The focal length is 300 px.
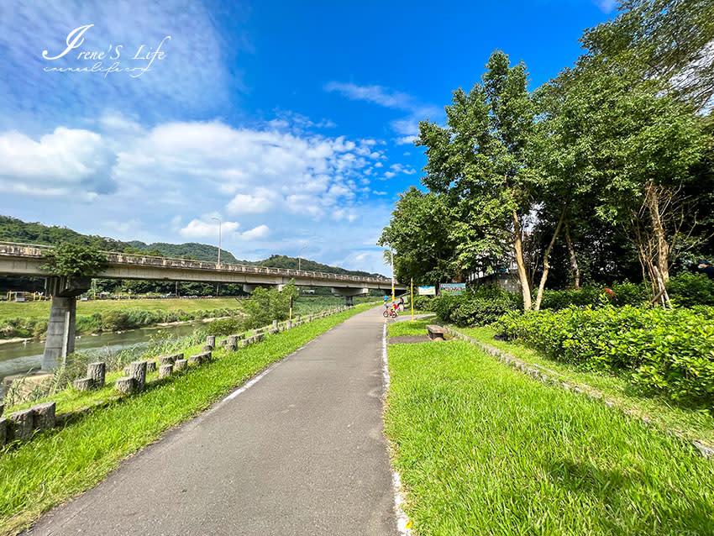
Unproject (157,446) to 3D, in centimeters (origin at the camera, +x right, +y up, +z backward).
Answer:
(-249, -223, -372)

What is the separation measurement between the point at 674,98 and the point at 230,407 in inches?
798

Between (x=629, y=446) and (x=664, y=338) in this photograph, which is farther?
(x=664, y=338)

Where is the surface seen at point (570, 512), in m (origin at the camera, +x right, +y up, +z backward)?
(1.55, -1.77, -2.16)

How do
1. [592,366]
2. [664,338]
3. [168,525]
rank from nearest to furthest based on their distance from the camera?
[168,525] → [664,338] → [592,366]

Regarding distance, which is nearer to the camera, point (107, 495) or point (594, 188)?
point (107, 495)

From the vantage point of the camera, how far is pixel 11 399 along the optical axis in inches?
245

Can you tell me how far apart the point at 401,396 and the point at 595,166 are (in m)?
9.95

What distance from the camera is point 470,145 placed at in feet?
37.9

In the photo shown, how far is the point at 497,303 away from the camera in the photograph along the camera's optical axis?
42.9 feet

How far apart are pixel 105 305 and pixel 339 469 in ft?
181

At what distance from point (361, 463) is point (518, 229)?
449 inches

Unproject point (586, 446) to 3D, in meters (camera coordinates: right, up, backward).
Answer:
(2.30, -1.79, -2.98)

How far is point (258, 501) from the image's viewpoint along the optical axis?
269 centimetres

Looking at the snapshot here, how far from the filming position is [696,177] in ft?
48.0

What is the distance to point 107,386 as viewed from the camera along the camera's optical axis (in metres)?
5.71

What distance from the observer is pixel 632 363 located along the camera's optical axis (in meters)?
5.05

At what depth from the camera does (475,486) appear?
252cm

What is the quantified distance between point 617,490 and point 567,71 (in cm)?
2098

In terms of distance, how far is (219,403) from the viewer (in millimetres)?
5266

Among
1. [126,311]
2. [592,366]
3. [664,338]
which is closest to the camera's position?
[664,338]

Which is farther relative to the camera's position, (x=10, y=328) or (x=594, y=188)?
(x=10, y=328)

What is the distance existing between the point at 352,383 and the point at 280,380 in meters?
1.67
